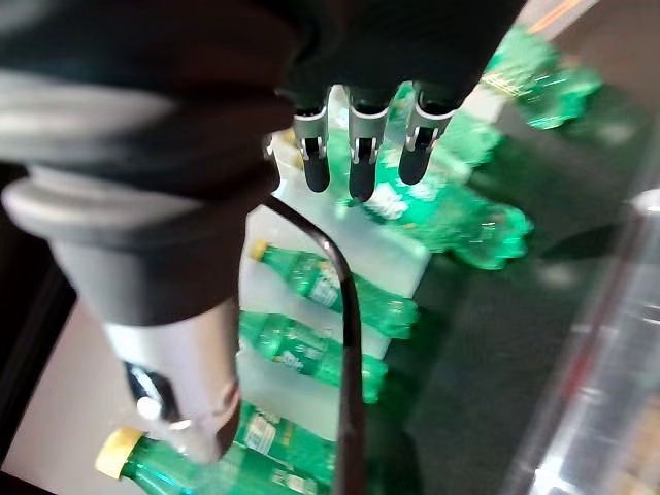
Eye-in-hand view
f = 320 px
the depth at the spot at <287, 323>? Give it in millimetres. About 350 millimetres.
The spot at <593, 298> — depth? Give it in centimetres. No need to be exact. About 20 centimetres.
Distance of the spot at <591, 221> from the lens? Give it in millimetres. About 219 millimetres.
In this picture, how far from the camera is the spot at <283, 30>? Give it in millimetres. About 52 millimetres.
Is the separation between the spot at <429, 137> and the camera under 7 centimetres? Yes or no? No.
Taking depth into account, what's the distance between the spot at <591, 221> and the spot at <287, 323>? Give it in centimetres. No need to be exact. About 27 centimetres.
